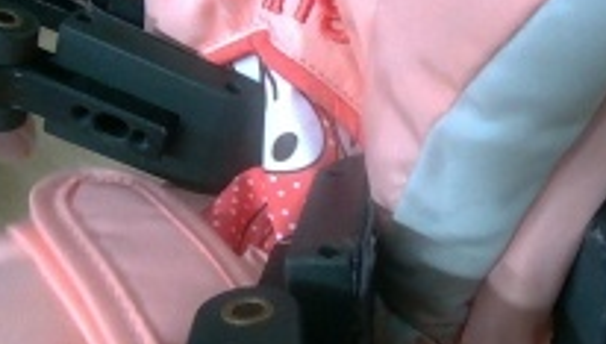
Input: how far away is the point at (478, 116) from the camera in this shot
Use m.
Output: The depth is 0.067 m.
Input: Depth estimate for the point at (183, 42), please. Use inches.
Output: About 4.2 in from the camera.
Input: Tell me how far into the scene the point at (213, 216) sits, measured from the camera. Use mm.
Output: It's about 103 mm away.
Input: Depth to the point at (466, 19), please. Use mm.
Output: 65 mm or so.
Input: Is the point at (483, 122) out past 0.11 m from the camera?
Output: Nope
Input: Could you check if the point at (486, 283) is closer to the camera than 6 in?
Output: Yep
